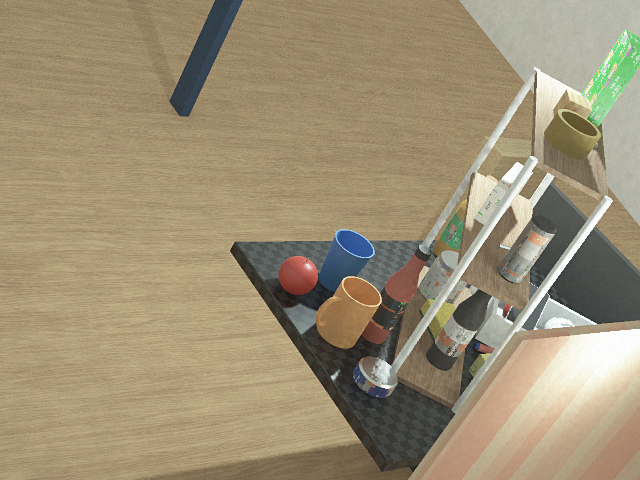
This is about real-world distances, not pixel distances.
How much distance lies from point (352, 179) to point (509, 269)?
236.8 centimetres

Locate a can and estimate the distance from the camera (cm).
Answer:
[375,377], 219.5 cm

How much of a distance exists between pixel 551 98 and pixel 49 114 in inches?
83.27

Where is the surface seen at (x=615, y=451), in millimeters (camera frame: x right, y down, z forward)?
(626, 448, 2439)

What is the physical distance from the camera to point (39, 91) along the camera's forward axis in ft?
13.07

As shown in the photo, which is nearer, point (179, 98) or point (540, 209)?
point (540, 209)

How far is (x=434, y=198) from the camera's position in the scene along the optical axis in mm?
4721

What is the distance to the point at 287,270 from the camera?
91.16 inches

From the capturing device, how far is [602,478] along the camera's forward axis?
2518 millimetres

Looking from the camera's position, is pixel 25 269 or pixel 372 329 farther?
pixel 25 269

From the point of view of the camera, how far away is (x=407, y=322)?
96.24 inches

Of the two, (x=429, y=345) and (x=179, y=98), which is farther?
(x=179, y=98)

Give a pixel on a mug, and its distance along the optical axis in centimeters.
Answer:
[347,312], 223.7 centimeters

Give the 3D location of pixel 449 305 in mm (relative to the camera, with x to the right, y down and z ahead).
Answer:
(281, 142, 2499)

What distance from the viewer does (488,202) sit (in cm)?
232.3

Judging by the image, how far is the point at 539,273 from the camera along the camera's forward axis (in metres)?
2.93

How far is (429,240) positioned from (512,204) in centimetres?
23.1

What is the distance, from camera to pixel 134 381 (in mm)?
3052

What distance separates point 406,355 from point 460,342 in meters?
0.14
